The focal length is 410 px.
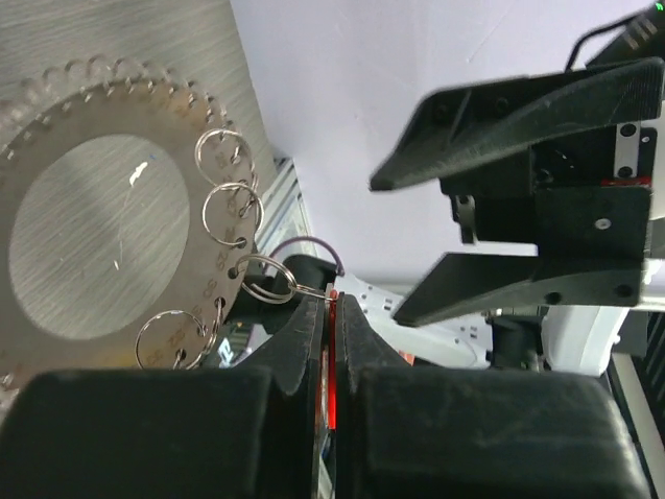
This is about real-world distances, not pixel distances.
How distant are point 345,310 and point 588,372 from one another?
1.310 feet

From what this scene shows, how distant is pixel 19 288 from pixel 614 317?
19.05 inches

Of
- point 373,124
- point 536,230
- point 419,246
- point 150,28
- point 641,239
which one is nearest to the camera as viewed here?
point 641,239

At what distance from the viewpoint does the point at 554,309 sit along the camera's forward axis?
407 mm

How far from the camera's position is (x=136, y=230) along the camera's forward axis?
389 millimetres

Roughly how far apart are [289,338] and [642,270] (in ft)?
0.588

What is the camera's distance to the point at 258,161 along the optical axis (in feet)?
2.041

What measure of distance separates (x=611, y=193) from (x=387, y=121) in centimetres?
50.2

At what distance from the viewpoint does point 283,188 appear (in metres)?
0.710

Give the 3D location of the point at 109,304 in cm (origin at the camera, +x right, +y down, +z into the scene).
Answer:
(-19.8, 4.8, 35.9)

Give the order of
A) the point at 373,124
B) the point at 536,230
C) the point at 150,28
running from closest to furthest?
the point at 536,230 < the point at 150,28 < the point at 373,124

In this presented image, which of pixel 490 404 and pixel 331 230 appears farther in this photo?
pixel 331 230

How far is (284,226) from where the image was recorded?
71.5cm

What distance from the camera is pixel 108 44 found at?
0.354 m

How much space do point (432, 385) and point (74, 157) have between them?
371 millimetres

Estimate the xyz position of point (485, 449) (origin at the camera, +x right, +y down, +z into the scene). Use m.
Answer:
(0.012, 0.015, 0.031)

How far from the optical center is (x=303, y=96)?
0.661 m

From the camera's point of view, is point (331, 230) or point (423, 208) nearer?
point (423, 208)

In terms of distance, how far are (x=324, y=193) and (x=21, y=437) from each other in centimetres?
75.3

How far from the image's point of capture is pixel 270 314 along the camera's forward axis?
0.468 metres

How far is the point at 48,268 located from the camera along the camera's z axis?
0.999ft

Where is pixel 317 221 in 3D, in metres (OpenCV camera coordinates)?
(-0.029, -0.055, 0.817)
